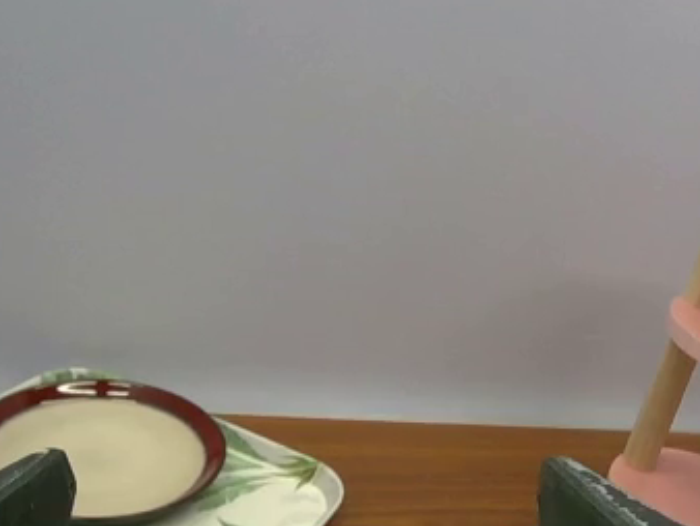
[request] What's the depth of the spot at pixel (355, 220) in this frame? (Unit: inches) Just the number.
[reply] 29.8
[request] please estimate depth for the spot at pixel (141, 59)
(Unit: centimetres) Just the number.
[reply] 67.3
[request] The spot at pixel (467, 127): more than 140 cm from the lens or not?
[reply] Nope
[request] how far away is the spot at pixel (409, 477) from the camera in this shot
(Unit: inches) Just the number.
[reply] 27.9
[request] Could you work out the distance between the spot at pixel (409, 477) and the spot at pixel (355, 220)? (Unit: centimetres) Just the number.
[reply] 24.0
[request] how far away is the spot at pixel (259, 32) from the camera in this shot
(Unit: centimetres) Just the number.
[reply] 68.4
